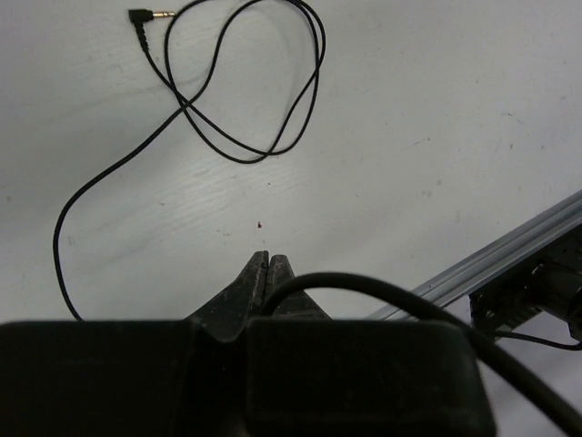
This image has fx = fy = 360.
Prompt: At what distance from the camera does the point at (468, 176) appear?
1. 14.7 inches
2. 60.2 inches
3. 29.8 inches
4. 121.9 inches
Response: 1.

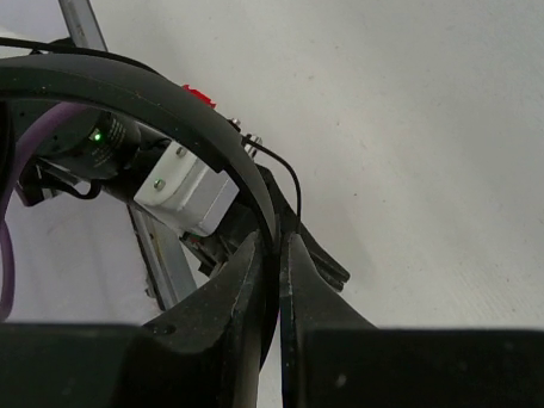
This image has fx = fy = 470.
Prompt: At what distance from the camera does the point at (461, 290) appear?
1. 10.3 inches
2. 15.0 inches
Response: 2.

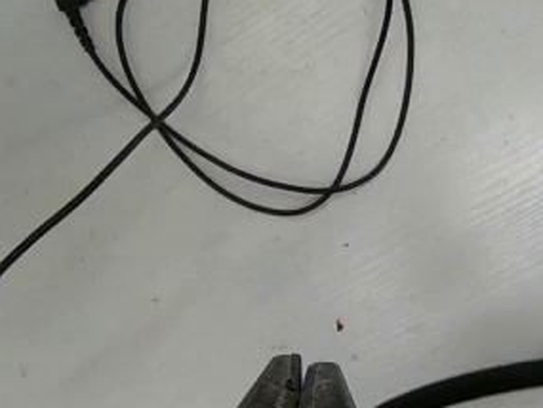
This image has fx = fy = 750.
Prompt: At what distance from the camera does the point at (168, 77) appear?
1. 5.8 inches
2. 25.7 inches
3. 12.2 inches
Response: 3.

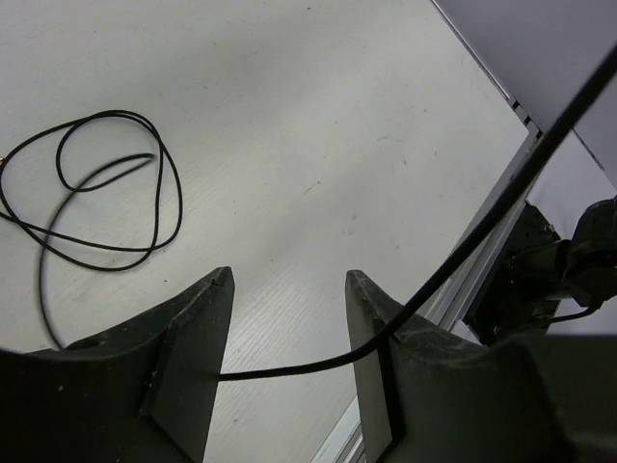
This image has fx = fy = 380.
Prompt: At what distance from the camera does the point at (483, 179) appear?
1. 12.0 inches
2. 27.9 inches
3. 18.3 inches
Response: 3.

